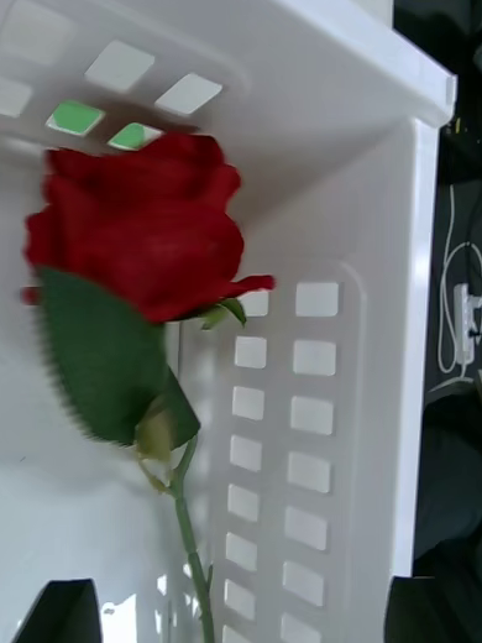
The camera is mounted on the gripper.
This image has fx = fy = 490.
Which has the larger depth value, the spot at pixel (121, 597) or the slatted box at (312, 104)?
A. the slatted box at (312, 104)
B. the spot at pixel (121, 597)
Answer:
B. the spot at pixel (121, 597)
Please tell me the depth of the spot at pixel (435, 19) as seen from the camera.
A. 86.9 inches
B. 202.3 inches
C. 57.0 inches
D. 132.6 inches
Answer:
C. 57.0 inches
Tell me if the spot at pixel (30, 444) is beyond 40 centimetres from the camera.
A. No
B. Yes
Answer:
A. No
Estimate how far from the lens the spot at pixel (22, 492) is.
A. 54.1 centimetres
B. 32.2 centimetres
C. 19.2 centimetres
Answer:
C. 19.2 centimetres
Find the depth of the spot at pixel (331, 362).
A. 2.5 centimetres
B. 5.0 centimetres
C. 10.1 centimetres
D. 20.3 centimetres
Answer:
D. 20.3 centimetres
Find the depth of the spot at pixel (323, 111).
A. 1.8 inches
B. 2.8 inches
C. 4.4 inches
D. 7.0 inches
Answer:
D. 7.0 inches
